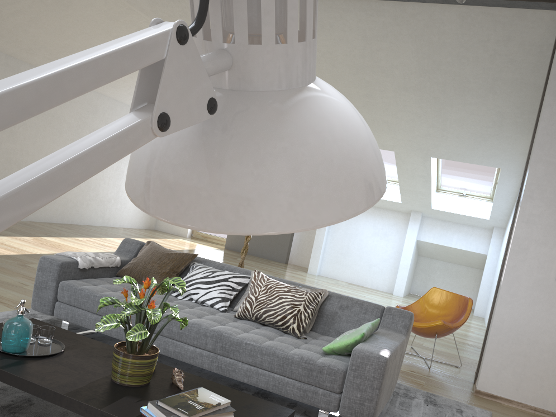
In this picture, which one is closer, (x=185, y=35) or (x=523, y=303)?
(x=185, y=35)

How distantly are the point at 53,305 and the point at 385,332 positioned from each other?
7.56 ft

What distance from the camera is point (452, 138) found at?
708 cm

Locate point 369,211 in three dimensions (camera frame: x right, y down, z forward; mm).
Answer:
(1879, 63, 10156)

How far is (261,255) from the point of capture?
1160 centimetres

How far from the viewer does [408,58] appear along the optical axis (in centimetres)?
598

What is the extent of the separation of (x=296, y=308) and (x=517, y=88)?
4.19m

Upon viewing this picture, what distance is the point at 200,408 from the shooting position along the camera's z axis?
1830mm

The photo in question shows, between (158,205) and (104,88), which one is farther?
(104,88)

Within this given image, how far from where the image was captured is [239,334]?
301 centimetres

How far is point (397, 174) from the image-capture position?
28.2 feet

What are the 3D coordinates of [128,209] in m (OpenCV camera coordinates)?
(-3.55, 0.03, 12.12)

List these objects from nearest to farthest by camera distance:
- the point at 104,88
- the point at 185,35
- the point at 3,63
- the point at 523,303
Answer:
the point at 185,35 → the point at 523,303 → the point at 3,63 → the point at 104,88

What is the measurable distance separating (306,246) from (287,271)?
1.62 m

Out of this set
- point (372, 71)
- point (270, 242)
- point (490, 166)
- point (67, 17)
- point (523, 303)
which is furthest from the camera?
point (270, 242)

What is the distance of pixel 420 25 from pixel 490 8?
0.76 m

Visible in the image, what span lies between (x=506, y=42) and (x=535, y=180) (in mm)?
1959

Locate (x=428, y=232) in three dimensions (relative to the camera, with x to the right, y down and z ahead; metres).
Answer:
(2.99, 0.48, 9.65)

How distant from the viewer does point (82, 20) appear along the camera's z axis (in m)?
8.06

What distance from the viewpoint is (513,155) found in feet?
22.7

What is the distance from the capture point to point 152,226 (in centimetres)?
1307

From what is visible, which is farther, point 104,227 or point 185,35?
point 104,227

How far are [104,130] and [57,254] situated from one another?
12.7 ft
